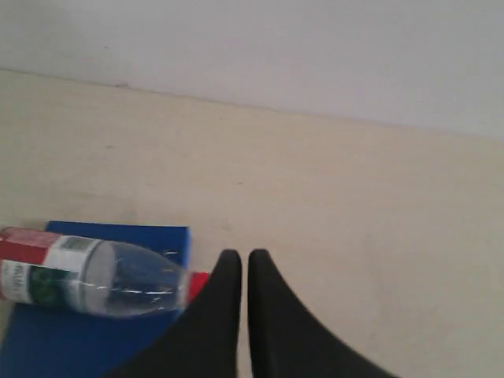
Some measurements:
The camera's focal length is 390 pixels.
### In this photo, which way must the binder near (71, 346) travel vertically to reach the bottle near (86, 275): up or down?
Up

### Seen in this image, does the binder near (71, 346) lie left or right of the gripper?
Left

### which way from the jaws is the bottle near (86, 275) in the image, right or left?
Left

